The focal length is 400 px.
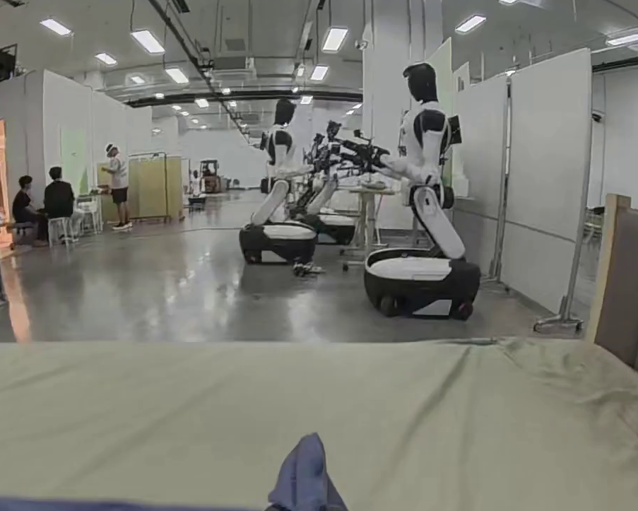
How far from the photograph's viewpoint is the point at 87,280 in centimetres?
350.4

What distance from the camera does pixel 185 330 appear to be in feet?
7.30

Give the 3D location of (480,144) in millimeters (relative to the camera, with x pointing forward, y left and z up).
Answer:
(3472, -1455, 1060)

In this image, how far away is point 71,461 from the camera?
405 mm

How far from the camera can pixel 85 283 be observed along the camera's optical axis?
3.39 metres

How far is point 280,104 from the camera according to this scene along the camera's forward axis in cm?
381.0

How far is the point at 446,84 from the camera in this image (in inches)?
129.62

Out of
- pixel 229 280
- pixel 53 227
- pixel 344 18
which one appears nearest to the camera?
pixel 229 280

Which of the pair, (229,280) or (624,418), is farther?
(229,280)

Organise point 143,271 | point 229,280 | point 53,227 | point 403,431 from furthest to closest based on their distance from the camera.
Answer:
point 53,227 > point 143,271 > point 229,280 > point 403,431

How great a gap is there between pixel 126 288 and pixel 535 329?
313.3cm

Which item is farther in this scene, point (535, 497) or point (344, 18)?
point (344, 18)

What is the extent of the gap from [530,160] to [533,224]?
18.69 inches

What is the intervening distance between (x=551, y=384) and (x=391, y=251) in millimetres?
2034

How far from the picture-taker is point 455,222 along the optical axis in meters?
4.02

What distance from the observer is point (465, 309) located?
2401mm

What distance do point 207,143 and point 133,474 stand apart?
755.3 centimetres

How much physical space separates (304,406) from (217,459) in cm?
17.7

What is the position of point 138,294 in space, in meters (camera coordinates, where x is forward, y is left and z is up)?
(2.975, 1.423, -0.266)

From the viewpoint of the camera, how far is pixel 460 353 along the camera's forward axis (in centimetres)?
80.3

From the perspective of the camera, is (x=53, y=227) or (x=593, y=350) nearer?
(x=593, y=350)

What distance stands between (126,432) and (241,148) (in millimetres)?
7389

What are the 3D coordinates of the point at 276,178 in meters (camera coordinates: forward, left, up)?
(3.812, 0.395, 0.741)
